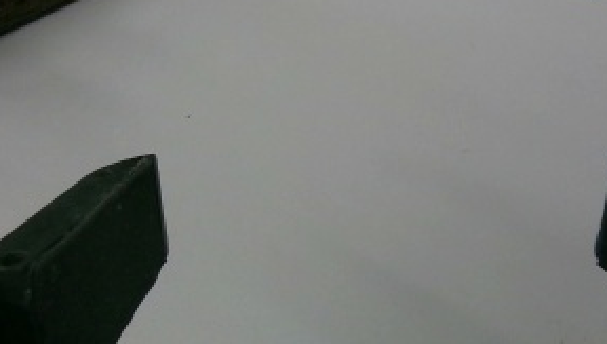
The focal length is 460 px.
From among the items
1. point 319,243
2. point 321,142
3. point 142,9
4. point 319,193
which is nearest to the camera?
point 319,243

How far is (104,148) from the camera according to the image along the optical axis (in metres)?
0.30

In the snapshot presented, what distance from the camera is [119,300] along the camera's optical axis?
0.267ft

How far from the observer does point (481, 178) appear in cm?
24.4

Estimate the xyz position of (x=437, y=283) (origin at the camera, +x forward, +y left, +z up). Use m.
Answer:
(0.208, -0.061, -0.051)

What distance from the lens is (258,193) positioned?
0.848ft

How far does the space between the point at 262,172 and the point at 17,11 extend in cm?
30.4

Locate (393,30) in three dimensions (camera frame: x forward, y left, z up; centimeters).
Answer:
(35.1, -7.1, 11.2)

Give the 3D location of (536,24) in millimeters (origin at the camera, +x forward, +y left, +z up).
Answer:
(334, -180, 114)

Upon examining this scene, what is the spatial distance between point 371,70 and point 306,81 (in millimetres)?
47

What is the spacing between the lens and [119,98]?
33.4cm

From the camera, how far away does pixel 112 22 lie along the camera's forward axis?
1.356 feet

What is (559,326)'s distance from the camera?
0.614ft

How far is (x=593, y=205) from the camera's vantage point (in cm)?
22.3

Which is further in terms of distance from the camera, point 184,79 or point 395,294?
point 184,79

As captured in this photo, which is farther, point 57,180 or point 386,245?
point 57,180

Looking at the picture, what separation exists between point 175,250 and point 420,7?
0.27 meters

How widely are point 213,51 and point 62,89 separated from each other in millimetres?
114

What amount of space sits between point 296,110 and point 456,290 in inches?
6.01

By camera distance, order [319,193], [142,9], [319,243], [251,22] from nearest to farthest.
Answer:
[319,243], [319,193], [251,22], [142,9]

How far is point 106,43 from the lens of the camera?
0.39 m

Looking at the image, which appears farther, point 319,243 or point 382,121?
point 382,121

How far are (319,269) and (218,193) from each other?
0.251 feet
